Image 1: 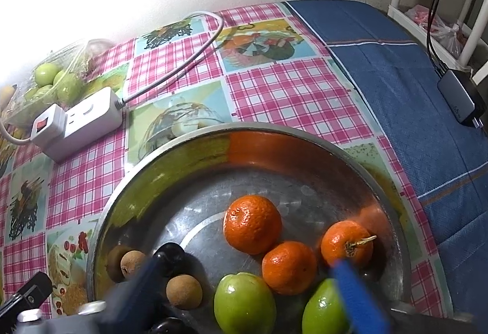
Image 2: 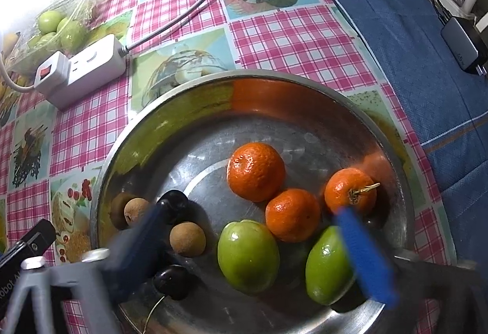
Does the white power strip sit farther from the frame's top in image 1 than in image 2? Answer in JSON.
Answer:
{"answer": "yes"}
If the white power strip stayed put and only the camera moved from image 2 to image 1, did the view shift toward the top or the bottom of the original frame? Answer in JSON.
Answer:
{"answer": "the top"}
